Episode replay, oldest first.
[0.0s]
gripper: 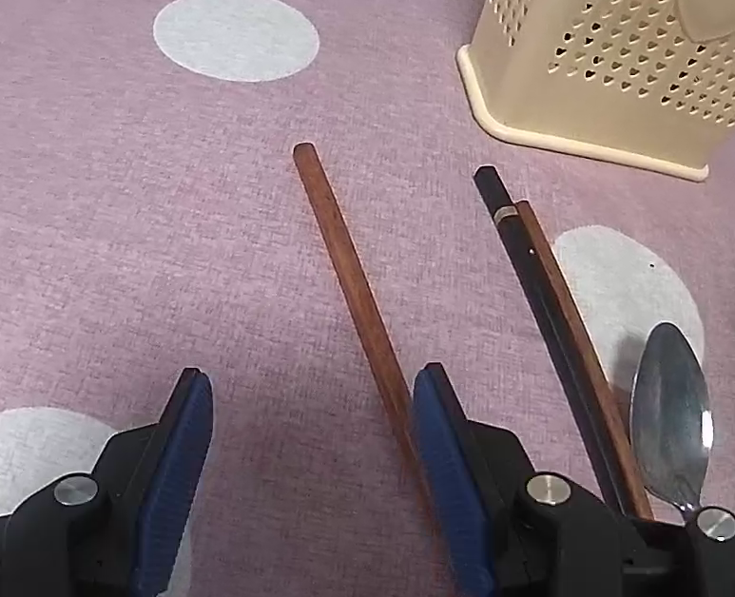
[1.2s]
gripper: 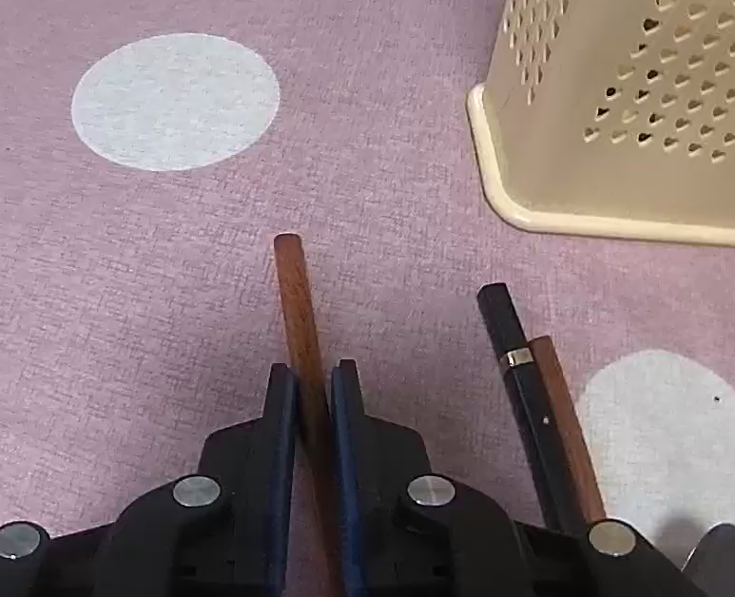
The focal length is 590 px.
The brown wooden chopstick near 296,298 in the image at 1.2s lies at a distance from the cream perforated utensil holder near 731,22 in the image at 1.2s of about 123 millimeters.
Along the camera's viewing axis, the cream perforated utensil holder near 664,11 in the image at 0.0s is 170 millimeters out.
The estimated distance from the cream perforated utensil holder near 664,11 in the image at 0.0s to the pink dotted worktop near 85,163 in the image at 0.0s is 207 millimeters.
